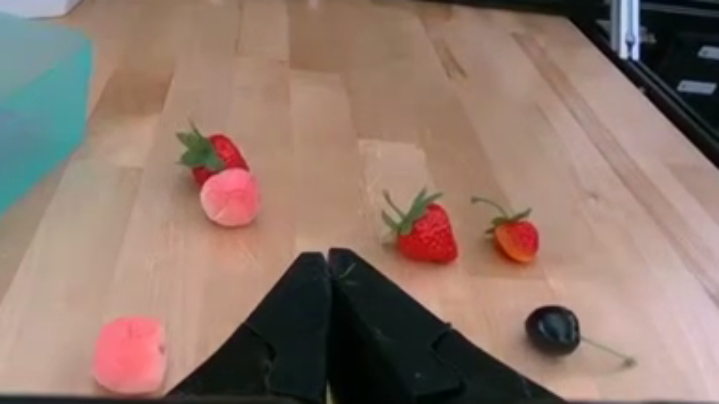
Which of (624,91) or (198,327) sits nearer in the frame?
(198,327)

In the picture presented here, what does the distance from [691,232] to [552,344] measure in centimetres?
18.0

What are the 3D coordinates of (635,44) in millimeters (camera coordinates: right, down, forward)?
(281, -164, 664)

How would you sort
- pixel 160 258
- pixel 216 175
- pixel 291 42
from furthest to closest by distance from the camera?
pixel 291 42, pixel 216 175, pixel 160 258

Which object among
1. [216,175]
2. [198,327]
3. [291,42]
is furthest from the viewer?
[291,42]

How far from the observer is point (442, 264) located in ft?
1.161

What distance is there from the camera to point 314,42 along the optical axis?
1.858 ft

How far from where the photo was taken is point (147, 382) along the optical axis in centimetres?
23.9

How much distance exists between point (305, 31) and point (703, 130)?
0.352 metres

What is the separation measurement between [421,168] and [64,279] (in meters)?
0.243

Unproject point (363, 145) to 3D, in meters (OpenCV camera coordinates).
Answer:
(0.001, -0.040, 0.437)

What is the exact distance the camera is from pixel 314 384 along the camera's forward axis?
6.3 centimetres

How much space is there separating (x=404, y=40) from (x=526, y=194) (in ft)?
0.806

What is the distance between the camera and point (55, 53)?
0.342 m

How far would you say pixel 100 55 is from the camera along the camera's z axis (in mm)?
472

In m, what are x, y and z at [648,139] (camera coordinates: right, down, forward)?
(0.230, -0.051, 0.524)

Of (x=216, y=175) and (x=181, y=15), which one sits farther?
(x=181, y=15)

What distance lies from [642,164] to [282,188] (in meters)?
0.283

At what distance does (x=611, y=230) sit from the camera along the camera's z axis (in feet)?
1.359

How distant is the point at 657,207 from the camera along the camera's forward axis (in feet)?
1.462

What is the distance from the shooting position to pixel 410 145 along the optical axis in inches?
17.66

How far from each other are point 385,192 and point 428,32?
0.291 meters

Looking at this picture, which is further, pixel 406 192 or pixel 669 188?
pixel 669 188
